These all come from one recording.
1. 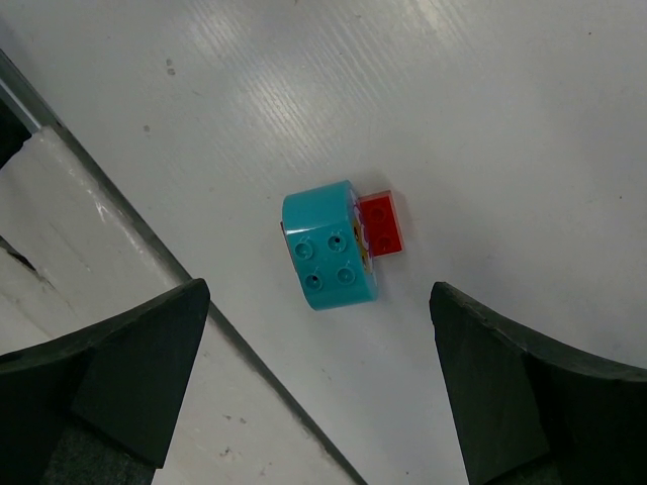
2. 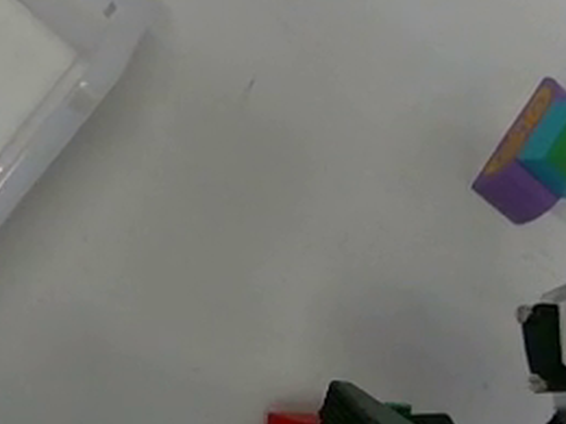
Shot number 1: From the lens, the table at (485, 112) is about twenty-one centimetres away.
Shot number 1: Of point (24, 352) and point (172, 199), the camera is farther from point (172, 199).
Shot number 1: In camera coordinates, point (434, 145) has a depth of twenty-two centimetres.
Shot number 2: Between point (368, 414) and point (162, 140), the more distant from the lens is point (162, 140).
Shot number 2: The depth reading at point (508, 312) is forty-three centimetres.
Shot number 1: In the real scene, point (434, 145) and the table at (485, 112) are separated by three centimetres, point to point.
